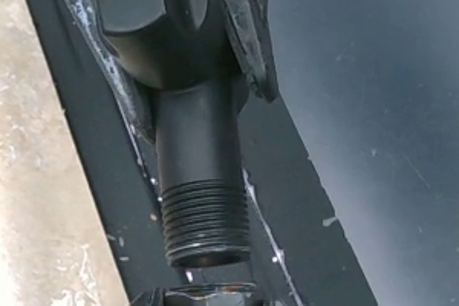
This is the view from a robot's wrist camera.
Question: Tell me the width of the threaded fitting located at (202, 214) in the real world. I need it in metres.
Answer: 0.019

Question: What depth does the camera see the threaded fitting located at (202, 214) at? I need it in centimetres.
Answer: 13.1

